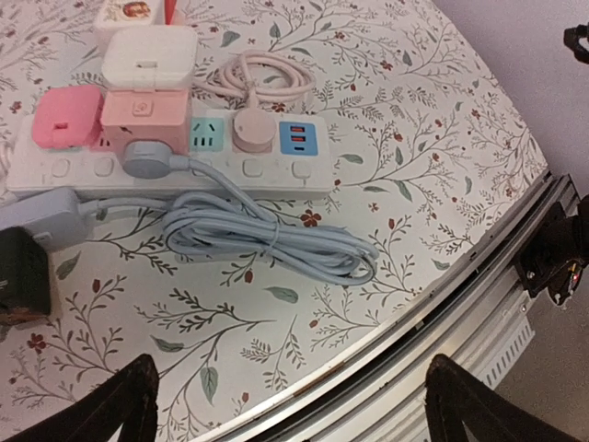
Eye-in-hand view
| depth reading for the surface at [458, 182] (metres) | 0.353 |
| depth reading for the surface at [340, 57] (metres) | 0.360 |
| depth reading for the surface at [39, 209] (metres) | 0.187 |
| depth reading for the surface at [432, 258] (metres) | 0.313 |
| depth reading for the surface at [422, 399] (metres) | 0.265 |
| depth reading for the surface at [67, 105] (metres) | 0.209 |
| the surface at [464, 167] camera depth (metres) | 0.364 |
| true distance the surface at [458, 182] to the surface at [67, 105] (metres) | 0.428 |
